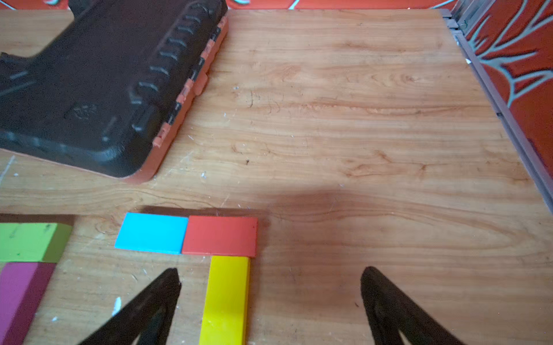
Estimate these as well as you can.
How far does the camera sit from the yellow block seen at (x=223, y=322), in centimeters? Digits only.
Answer: 14.0
The red block seen at (x=216, y=235): how long, in centimeters? Digits only.
Answer: 6.1
What does the blue block seen at (x=148, y=233) measure lengthwise, in centimeters? Digits only.
Answer: 5.7
how far between the yellow block seen at (x=223, y=322) and the red block seen at (x=216, y=235)
[centimeters] Digits only.
Answer: 5.9
How far away from the viewer does the red block seen at (x=216, y=235) sit, in centimeters? Digits only.
Answer: 16.6
